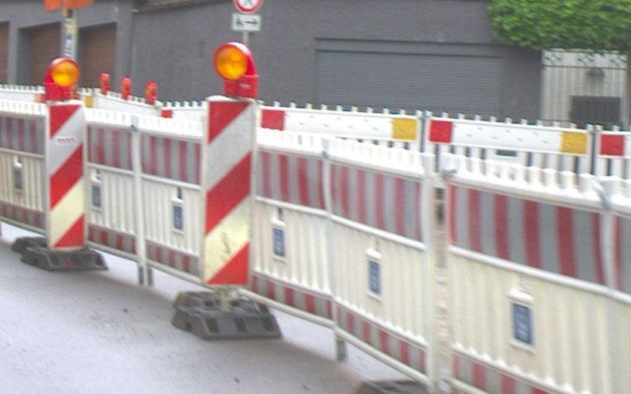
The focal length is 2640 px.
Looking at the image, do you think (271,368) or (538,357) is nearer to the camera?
(538,357)

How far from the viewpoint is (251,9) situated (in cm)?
3388

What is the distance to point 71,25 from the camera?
4511 cm

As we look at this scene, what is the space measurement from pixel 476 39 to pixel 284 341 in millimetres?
22332

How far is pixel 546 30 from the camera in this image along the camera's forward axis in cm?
3551

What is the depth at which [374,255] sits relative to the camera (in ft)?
40.9

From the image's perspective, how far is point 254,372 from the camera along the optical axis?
13296 millimetres

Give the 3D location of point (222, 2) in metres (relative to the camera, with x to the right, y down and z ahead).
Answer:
(-1.36, -2.82, 38.62)

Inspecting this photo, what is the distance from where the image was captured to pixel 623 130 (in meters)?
33.7

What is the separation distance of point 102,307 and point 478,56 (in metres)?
20.9

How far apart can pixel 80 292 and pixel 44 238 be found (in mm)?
3037

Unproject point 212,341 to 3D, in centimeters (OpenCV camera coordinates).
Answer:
(-55, 76, 1407)

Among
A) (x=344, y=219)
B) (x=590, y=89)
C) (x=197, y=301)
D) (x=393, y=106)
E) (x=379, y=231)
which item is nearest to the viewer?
(x=379, y=231)

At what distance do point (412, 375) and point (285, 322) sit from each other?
1728mm

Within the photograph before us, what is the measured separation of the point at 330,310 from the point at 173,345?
3.29 ft

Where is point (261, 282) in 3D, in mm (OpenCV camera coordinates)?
(-298, 466, 14454)

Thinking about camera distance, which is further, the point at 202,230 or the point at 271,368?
the point at 202,230

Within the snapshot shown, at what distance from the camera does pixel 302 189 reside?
14360mm

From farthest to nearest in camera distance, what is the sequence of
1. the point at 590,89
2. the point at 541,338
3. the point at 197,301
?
the point at 590,89, the point at 197,301, the point at 541,338

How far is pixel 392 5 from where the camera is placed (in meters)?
36.2

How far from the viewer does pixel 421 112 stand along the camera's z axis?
113 ft

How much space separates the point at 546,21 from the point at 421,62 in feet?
6.12

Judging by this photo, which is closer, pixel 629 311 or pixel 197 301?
pixel 629 311
